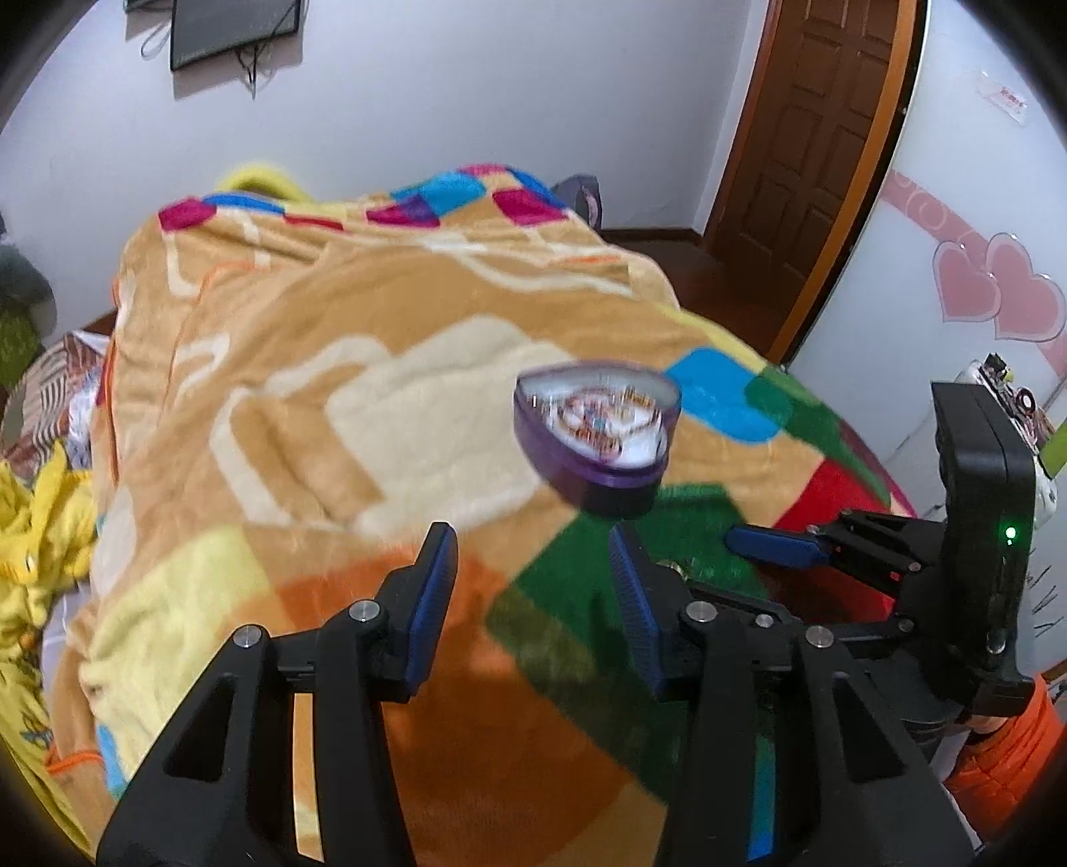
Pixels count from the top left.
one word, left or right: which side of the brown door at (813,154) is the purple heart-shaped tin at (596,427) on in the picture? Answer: left
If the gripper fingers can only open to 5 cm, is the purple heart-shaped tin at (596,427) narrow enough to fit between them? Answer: nope
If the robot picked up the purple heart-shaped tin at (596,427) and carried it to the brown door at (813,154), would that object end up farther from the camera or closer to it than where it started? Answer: farther
